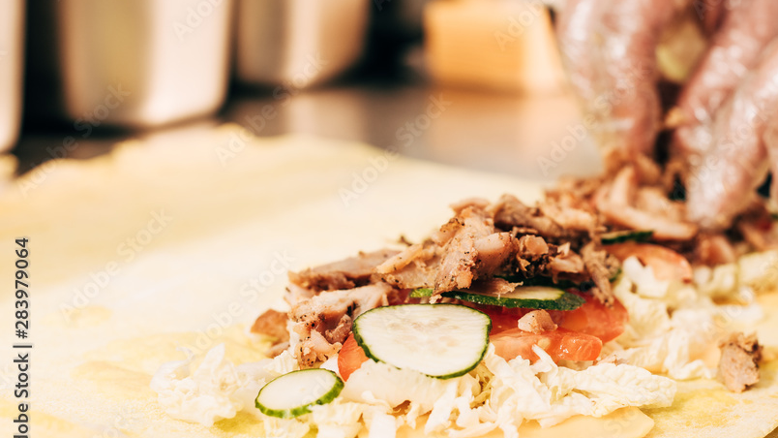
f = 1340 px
- true distance the roasted meat slice at x=342, y=272 to the red tomato slice at x=547, y=343: 0.07 m
- camera-to-red tomato slice at x=547, y=343 distance: 0.38 m
- the sliced cucumber at x=515, y=297 distance to camera: 0.38 m
- range to the tomato slice at x=569, y=319: 0.40 m
- depth reading for the roasted meat slice at x=342, y=272: 0.40 m
